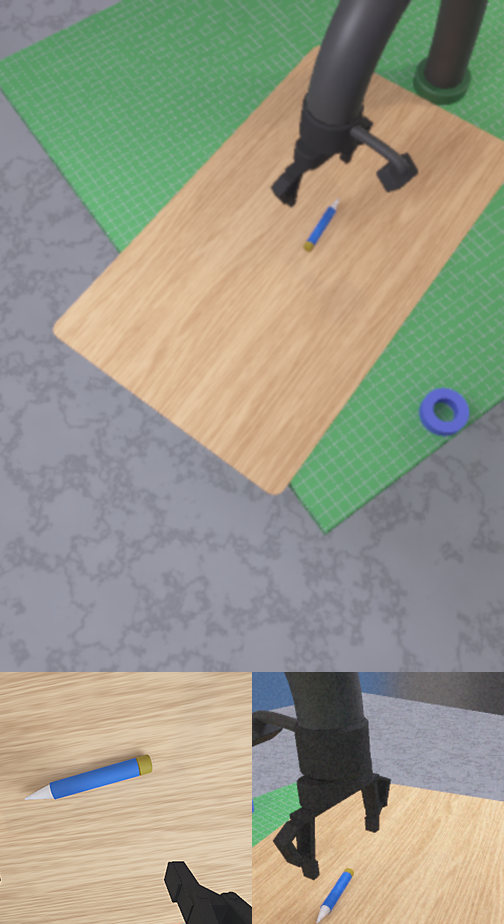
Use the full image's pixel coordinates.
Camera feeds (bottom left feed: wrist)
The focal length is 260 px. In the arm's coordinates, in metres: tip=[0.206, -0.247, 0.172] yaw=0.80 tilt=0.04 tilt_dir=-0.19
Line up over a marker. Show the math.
Marker: at (95, 779)
Going straight down, the gripper lands at: (81, 804)
Offset right in the image ≈ 0.010 m
Offset up in the image ≈ 0.028 m
Image right, in the arm's axes = (cos(yaw), sin(yaw)) = (cos(0.80), sin(0.80)) = (0.697, 0.717)
Image up, in the arm's axes = (-sin(yaw), cos(yaw)) = (-0.717, 0.697)
Move = offset right · image right + offset up · image up = 0.010 · (0.697, 0.717) + 0.028 · (-0.717, 0.697) = (-0.013, 0.027) m
New position = tip + move = (0.206, -0.247) + (-0.013, 0.027) = (0.193, -0.220) m
Distance to move = √((-0.013)² + 0.027²) = 0.030 m
Lined up to begin with (within 0.02 m)? 0.030 ≥ 0.02, so no
